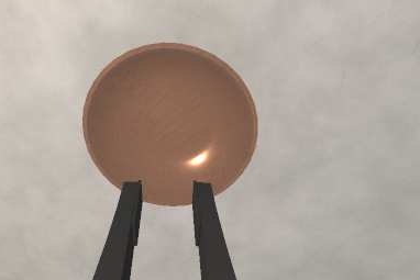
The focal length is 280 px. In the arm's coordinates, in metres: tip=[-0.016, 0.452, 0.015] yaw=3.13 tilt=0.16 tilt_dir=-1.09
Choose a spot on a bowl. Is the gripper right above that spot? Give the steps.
Bowl: pixel (169, 122)
Going straight down, the gripper lands at: (179, 114)
Error right in the image ≈ -0.008 m
Error up in the image ≈ -0.006 m
Image right, in the arm's axes = (cos(yaw), sin(yaw)) = (cos(3.13), sin(3.13)) = (-1.000, 0.012)
Image up, in the arm's axes = (-sin(yaw), cos(yaw)) = (-0.012, -1.000)
Move = error right × image right + error up × image up = -0.008 × (-1.000, 0.012) + (-0.006) × (-0.012, -1.000) = (0.008, 0.006) m
Target = tip + move = (-0.016, 0.452) + (0.008, 0.006) = (-0.008, 0.458) m
Length of the move = √(0.008² + 0.006²) = 0.010 m
Lined up (within 0.02 m)? 0.010 < 0.02, so yes
